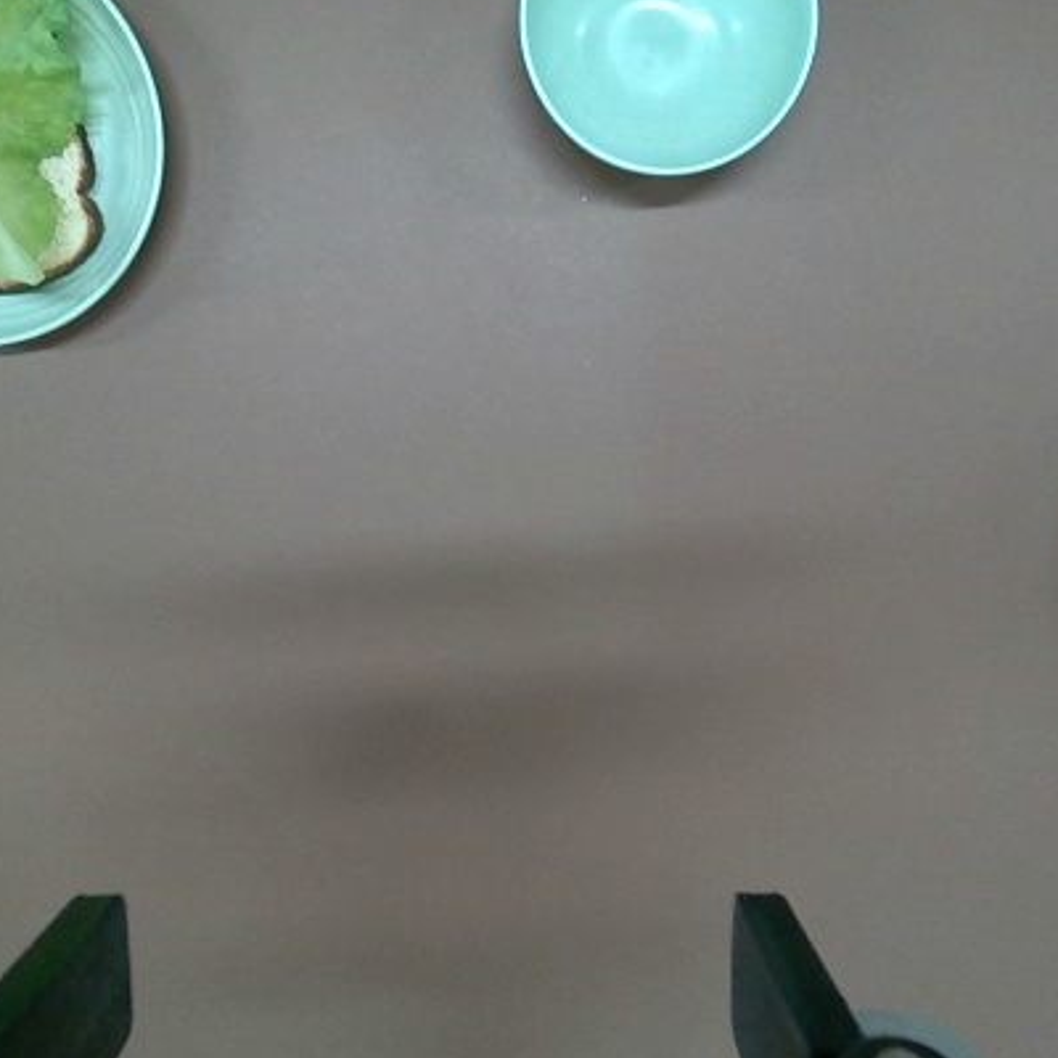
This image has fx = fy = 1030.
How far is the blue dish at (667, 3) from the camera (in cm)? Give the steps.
True size ≈ 13.5 cm
Opposite edges: (519, 29), (815, 29)
Size in the image = 815 - 519 = 296 px
Distance from the camera = focal length × true size / size in the image = 1030 × 13.5 / 296 = 47.0 cm
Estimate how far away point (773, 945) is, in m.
0.131
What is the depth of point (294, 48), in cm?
50.9
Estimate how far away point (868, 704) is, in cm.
56.6
